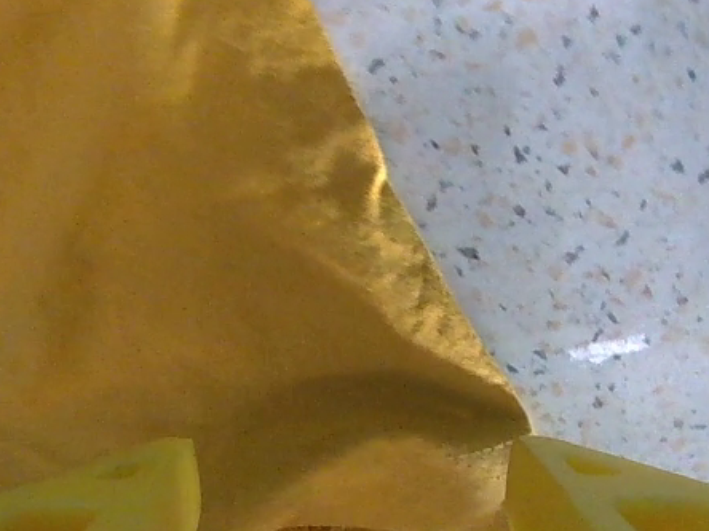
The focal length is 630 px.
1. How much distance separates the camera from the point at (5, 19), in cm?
12.5 cm
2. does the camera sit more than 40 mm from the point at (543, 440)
yes
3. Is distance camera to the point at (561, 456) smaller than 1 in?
no
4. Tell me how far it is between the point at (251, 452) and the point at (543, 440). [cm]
7.3 cm
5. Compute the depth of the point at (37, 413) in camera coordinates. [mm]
146 mm
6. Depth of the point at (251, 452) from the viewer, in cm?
13.9 cm
